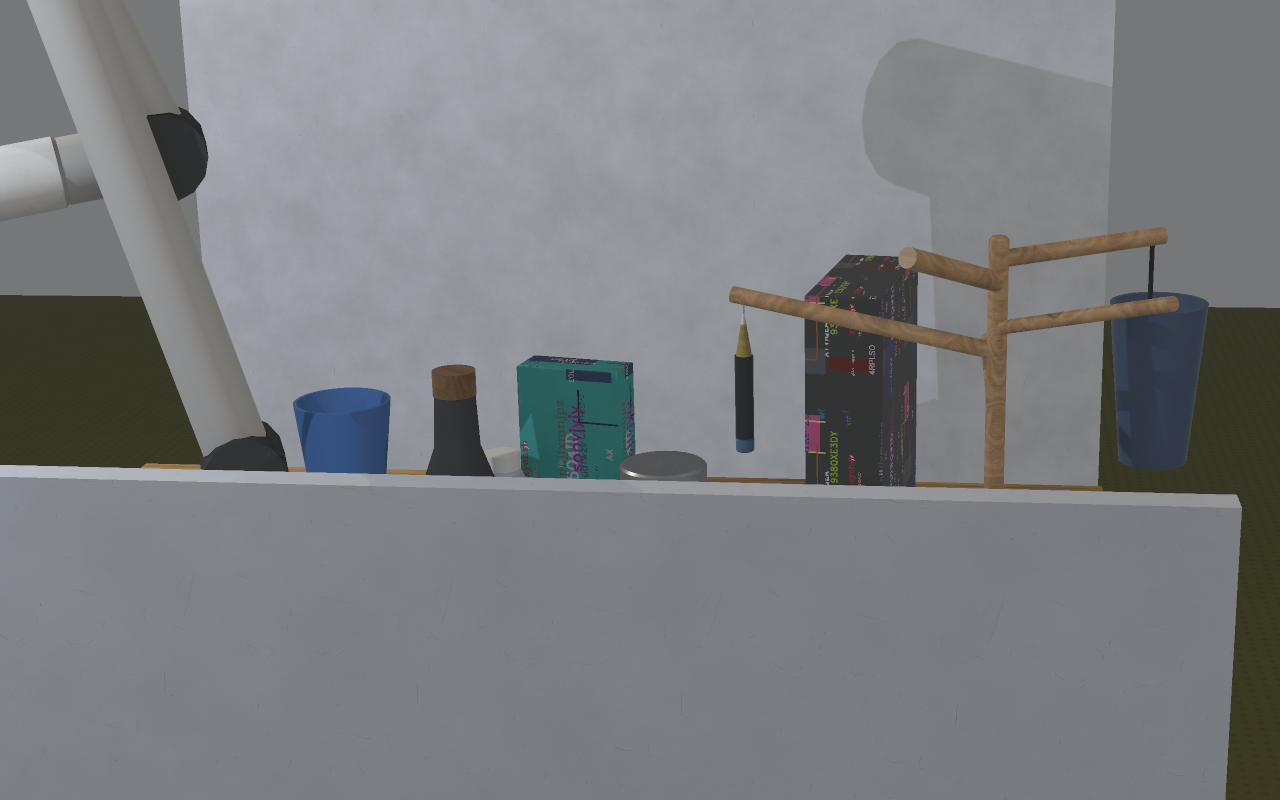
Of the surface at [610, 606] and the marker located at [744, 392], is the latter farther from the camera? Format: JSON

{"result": true}

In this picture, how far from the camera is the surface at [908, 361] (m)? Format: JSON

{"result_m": 1.75}

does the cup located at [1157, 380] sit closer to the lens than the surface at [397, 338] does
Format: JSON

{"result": true}

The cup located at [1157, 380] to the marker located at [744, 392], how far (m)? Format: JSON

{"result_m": 0.28}

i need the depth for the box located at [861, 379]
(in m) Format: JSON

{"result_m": 1.65}

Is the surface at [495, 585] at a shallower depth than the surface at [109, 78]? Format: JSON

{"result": true}

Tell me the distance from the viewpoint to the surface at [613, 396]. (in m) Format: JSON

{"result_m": 1.66}

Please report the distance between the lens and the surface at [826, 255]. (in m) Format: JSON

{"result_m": 2.04}

